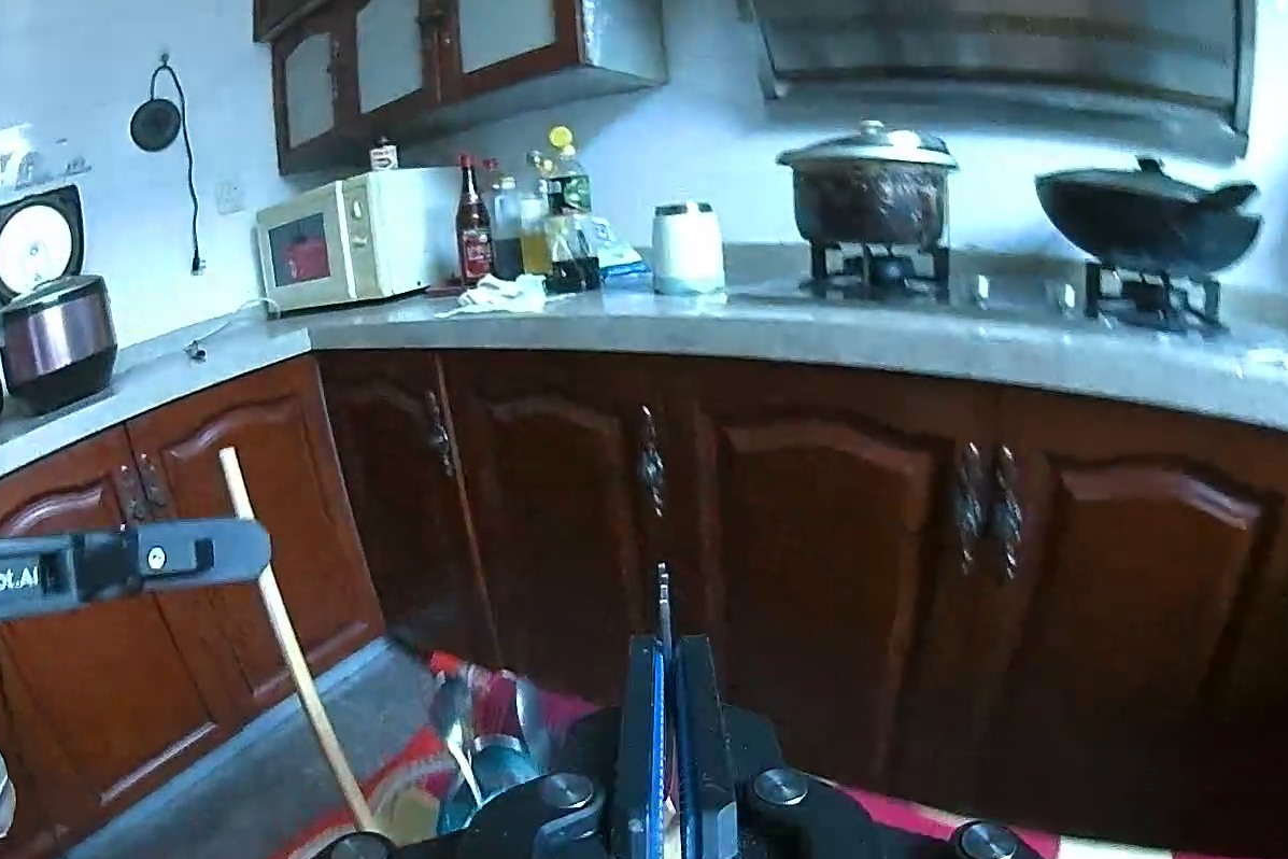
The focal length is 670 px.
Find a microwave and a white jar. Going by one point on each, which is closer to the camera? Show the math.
Microwave: pixel (335, 242), depth ≈ 128.5 cm
White jar: pixel (687, 248), depth ≈ 89.2 cm
Depths: 89.2 < 128.5
Closer: white jar
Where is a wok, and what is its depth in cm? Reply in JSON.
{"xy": [1147, 215], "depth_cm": 55.2}
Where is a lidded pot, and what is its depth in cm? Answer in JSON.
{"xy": [869, 183], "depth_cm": 73.1}
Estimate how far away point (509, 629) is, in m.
1.18
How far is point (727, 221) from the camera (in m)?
1.24
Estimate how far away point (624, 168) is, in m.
1.31
